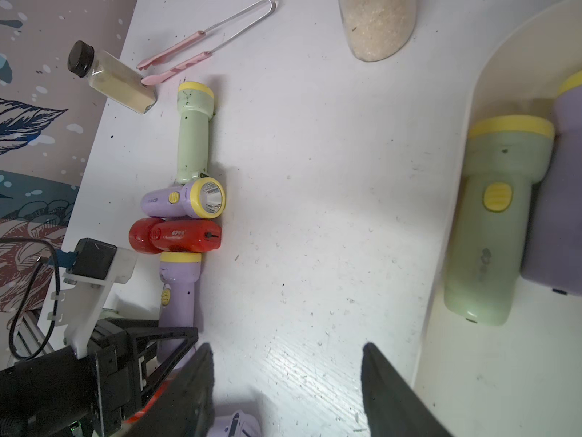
Give me the depth of the tray seen at (507, 378). Tell me briefly.
The camera is 16.8 centimetres from the tray seen at (507, 378).
which of the spot at (399, 421) and the spot at (78, 270) does the camera see from farther away
Tell me briefly.
The spot at (78, 270) is further.
what depth is the spot at (388, 42) at
Tell me briefly.
22.0 centimetres from the camera.
whats closer to the camera the spot at (424, 50) or the spot at (41, 418)
Tell me briefly.
Pretty sure it's the spot at (41, 418).
Order the spot at (132, 360) and the spot at (513, 45) by distance to the camera: which is closest? Tell me briefly.
That's the spot at (513, 45).
From the spot at (424, 50), how far is the tray seen at (507, 378)? Tell me briefly.
That's roughly 25.1 centimetres.
Can you measure the spot at (78, 270) to the spot at (513, 45)? Tell me briefly.
It comes to 33.9 centimetres.
